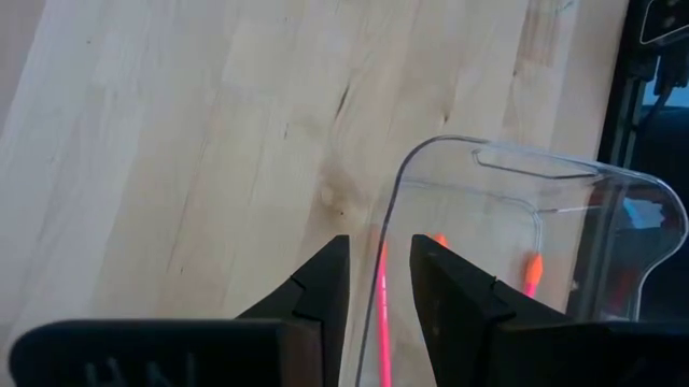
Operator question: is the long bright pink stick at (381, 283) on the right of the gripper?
Yep.

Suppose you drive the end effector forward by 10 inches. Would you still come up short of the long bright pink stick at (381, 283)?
Nope.

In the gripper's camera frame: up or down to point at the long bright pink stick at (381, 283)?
In my own camera frame, to point at the long bright pink stick at (381, 283) I have to go down.

